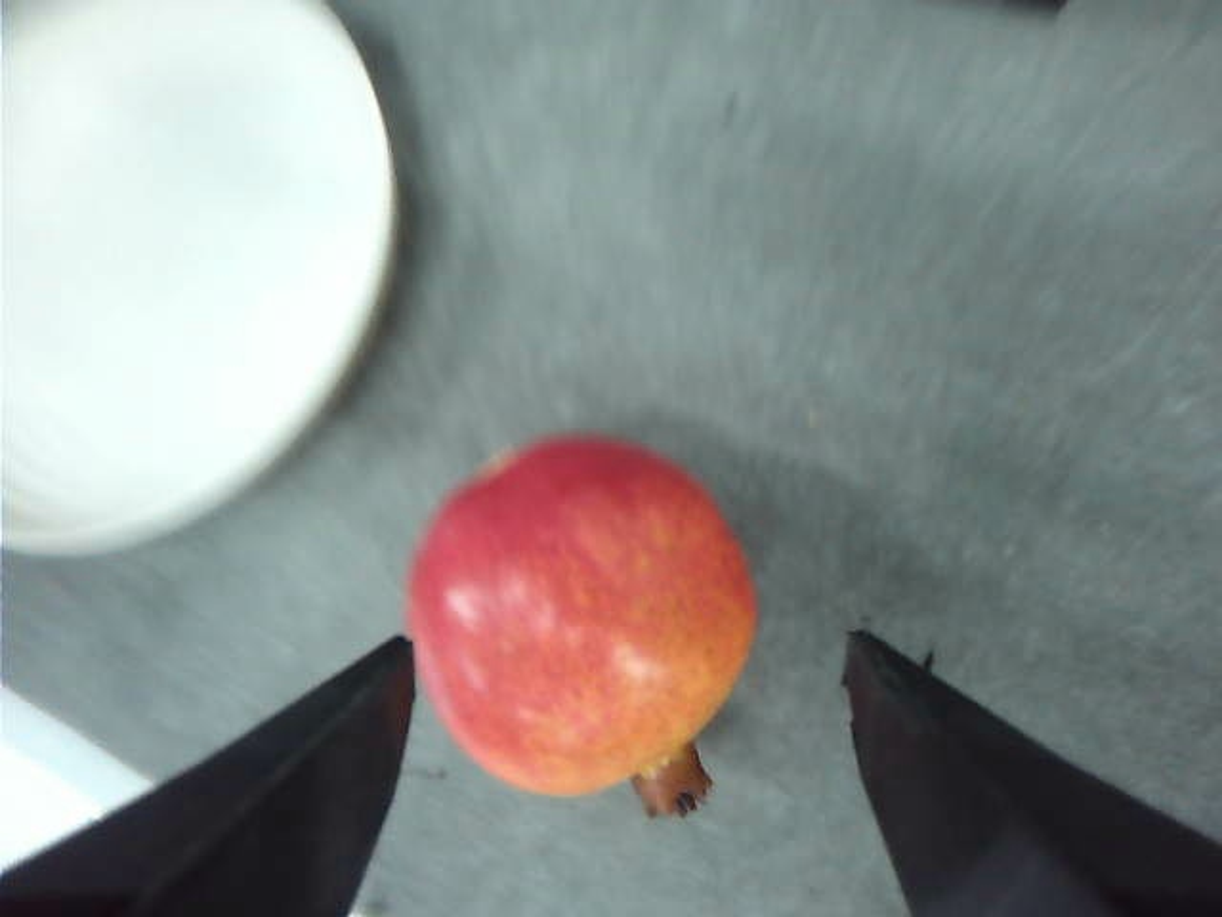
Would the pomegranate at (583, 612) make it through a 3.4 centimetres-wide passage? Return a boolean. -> False
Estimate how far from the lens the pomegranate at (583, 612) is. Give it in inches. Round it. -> 6 inches
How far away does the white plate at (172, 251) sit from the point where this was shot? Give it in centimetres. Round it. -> 29 centimetres
